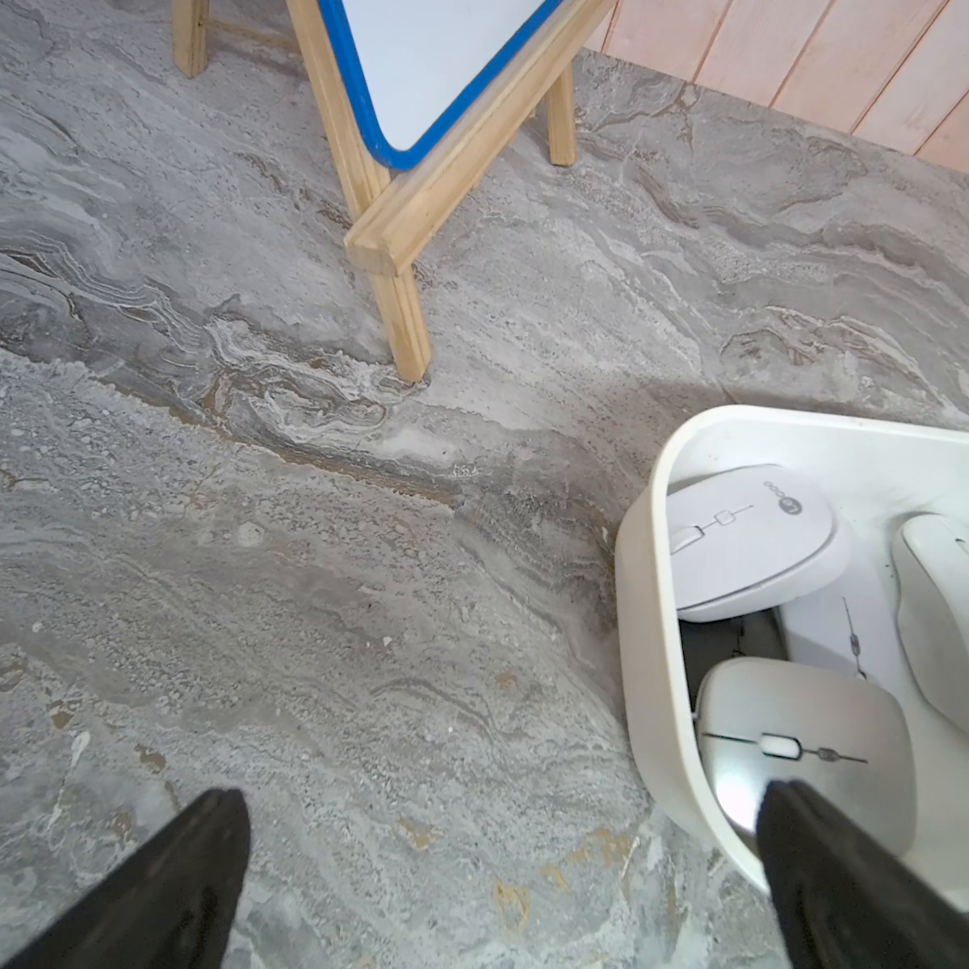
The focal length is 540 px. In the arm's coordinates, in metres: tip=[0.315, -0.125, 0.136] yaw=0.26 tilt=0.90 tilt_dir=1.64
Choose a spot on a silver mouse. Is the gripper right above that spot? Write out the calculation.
Silver mouse: at (789, 721)
Going straight down, the gripper lands at: (430, 772)
Offset right in the picture: about 0.116 m
Offset up in the picture: about 0.016 m
Picture right, in the arm's axes = (cos(yaw), sin(yaw)) = (cos(0.26), sin(0.26)) = (0.966, 0.257)
Picture up, in the arm's axes = (-sin(yaw), cos(yaw)) = (-0.257, 0.966)
Move = offset right * picture right + offset up * picture up = 0.116 * (0.966, 0.257) + 0.016 * (-0.257, 0.966) = (0.108, 0.045) m
Target = tip + move = (0.315, -0.125) + (0.108, 0.045) = (0.423, -0.080) m
Distance to move = sqrt(0.108^2 + 0.045^2) = 0.117 m
Lined up (within 0.02 m)? 0.117 >= 0.02, so no
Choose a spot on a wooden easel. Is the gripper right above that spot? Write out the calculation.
Wooden easel: at (401, 207)
Going straight down, the gripper lands at: (430, 772)
Offset right in the picture: about -0.027 m
Offset up in the picture: about 0.170 m
Picture right, in the arm's axes = (cos(yaw), sin(yaw)) = (cos(0.26), sin(0.26)) = (0.966, 0.257)
Picture up, in the arm's axes = (-sin(yaw), cos(yaw)) = (-0.257, 0.966)
Move = offset right * picture right + offset up * picture up = -0.027 * (0.966, 0.257) + 0.170 * (-0.257, 0.966) = (-0.070, 0.157) m
Target = tip + move = (0.315, -0.125) + (-0.070, 0.157) = (0.245, 0.032) m
Distance to move = sqrt((-0.070)^2 + 0.157^2) = 0.172 m
Lined up (within 0.02 m)? 0.172 >= 0.02, so no
